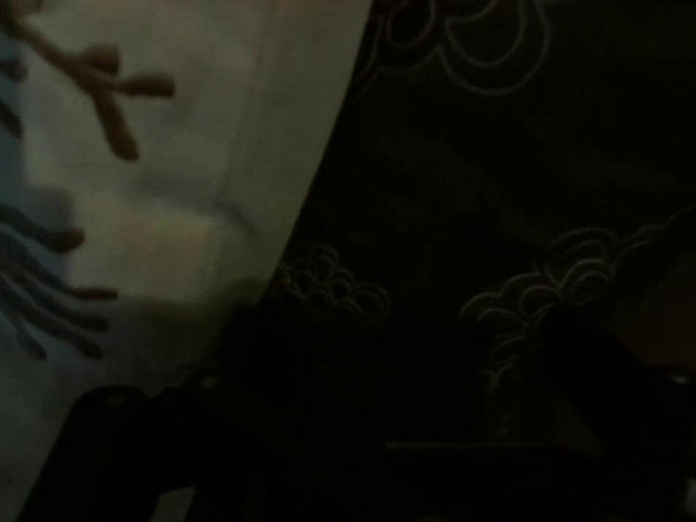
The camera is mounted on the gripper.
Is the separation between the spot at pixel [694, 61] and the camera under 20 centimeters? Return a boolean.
True
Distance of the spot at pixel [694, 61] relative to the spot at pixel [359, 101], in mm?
80
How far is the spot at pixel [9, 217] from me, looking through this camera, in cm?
13
